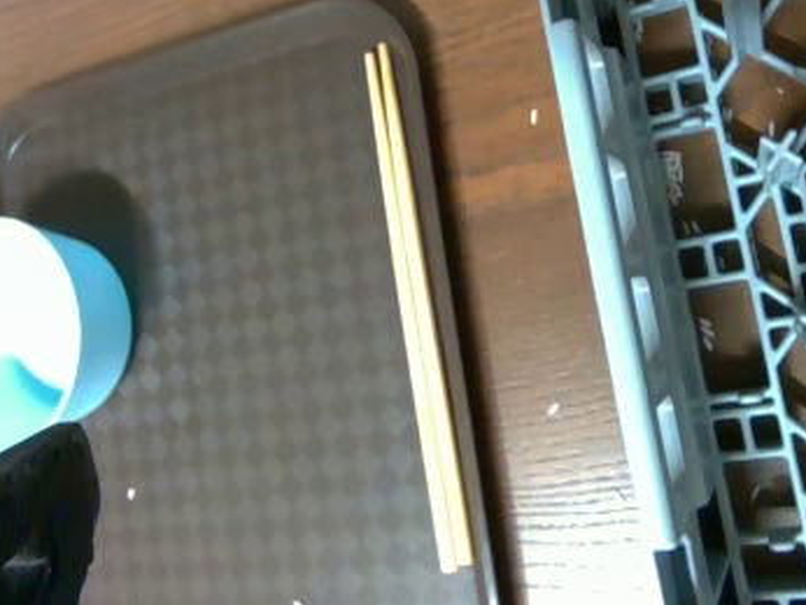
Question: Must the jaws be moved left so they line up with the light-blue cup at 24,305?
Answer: yep

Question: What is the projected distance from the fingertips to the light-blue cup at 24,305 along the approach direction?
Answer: About 11.4 inches.

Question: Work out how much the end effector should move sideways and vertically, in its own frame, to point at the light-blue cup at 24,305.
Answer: Left 10.5 inches / down 6.1 inches.

